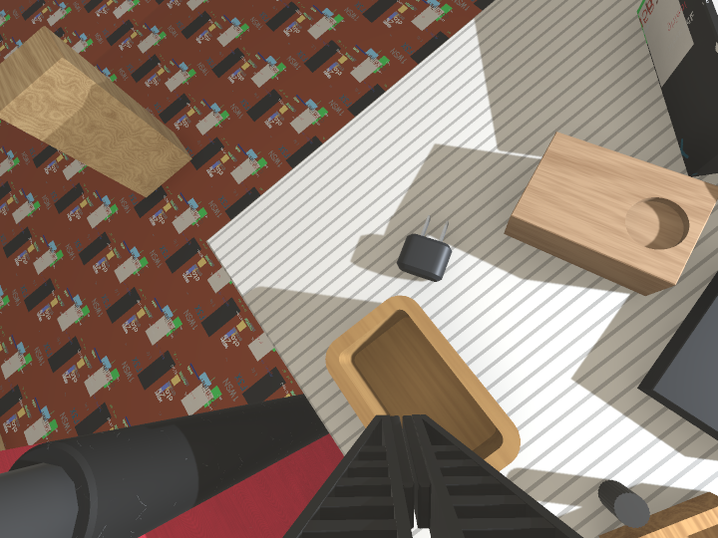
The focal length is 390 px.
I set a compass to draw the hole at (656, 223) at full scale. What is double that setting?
1.2 inches.
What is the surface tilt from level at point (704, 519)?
0 degrees.
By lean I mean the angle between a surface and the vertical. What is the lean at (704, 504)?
0 degrees.
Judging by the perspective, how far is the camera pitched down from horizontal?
71 degrees.
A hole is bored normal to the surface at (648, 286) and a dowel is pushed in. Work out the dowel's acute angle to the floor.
0 degrees.
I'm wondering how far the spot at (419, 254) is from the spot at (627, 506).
6.6 inches.
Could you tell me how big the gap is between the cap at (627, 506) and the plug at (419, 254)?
5.6 inches.
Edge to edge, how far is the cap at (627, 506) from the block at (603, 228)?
4.1 inches.
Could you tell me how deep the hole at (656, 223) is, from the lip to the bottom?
0.2 inches.
